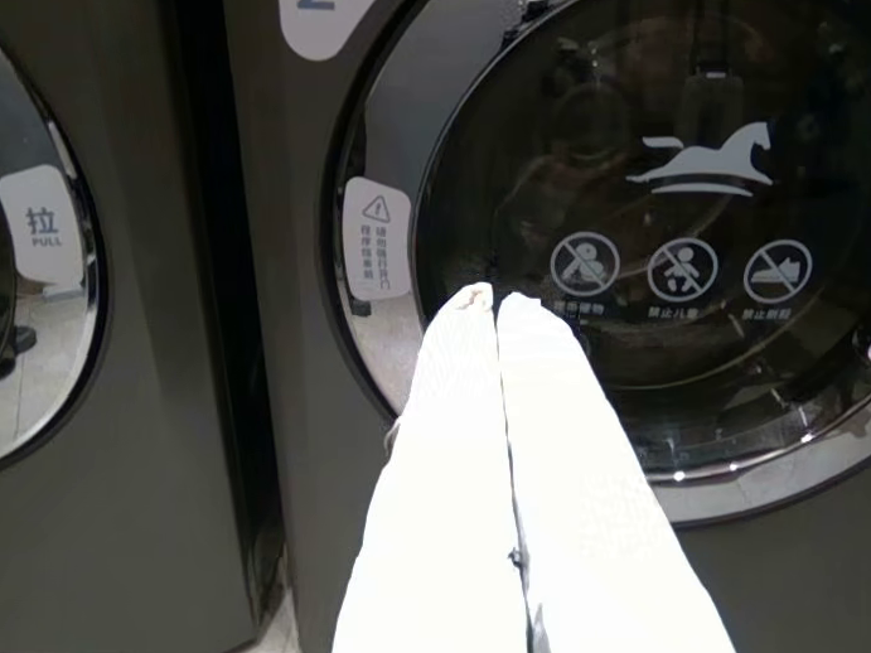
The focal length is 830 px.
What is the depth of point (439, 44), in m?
0.545
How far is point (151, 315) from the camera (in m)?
0.697
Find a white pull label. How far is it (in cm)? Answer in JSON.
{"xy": [376, 209], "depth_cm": 60.8}
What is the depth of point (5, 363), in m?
0.718
